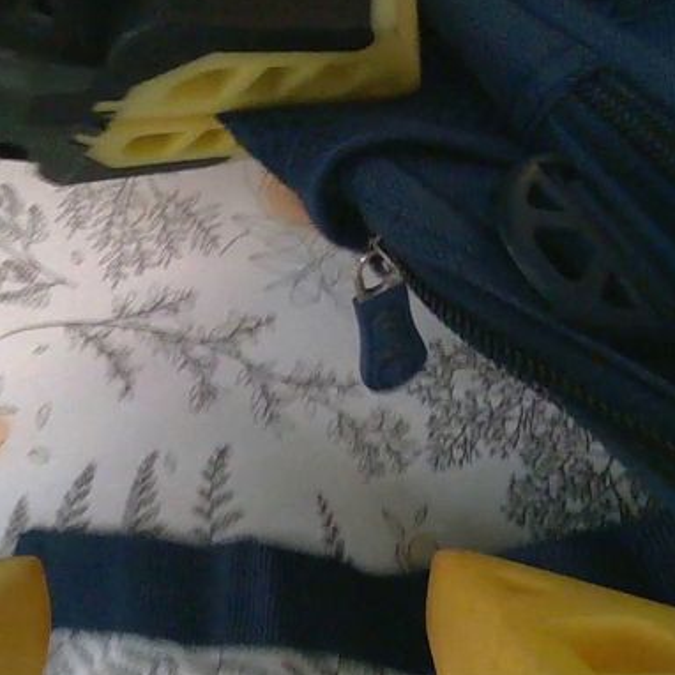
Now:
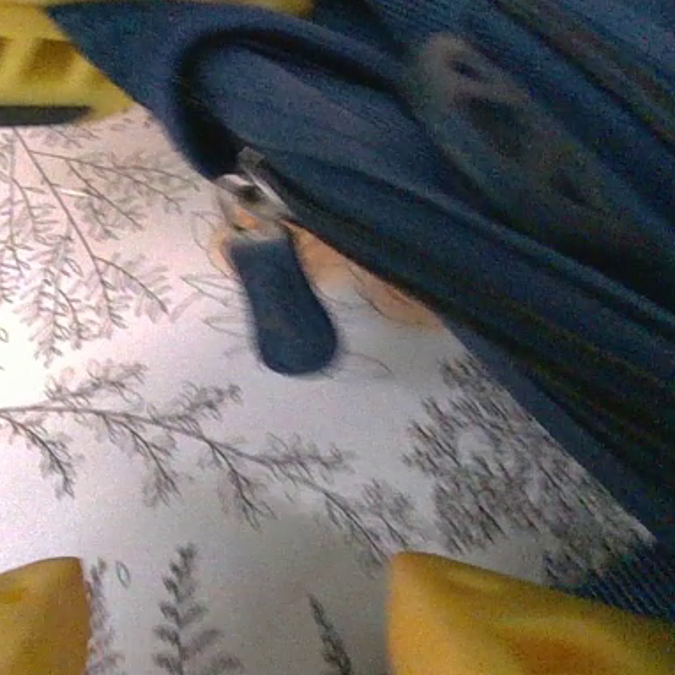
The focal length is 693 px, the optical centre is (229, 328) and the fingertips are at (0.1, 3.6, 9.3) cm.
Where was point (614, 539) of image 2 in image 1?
[569, 468]
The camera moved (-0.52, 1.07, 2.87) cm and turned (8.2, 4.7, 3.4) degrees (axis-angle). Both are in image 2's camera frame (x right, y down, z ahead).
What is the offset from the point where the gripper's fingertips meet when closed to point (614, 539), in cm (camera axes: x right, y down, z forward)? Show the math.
In image 1: (569, 468)
Lens distortion: small
Without the rotation = (569, 468) rotated by (-8.2, -4.7, -3.4) degrees = (523, 549)
Shift in x = 523 - 614 = -91 px
Pixels from centre = 523 - 229 = 294 px
Depth = (focal length * move right - pixels from centre * move ahead) / shift = (693 * (-0.52) - 294 * 2.87) / (-91) = (-360.36 - 843.78) / (-91) = -1204.14 / (-91) = 13.2 cm
Right of the camera = (x - centre x) * depth / focal length = (614 - 229) * 13.2 / 693 = 7.3 cm
Down from the camera = (y - centre y) * depth / focal length = (539 - 328) * 13.2 / 693 = 4.0 cm
Offset = (right, down, depth) - fingertips = (7.3, 4.0, 13.2) - (0.1, 3.6, 9.3) = (7.2, 0.4, 3.9) cm
Would the fingertips close on that exact spot? no
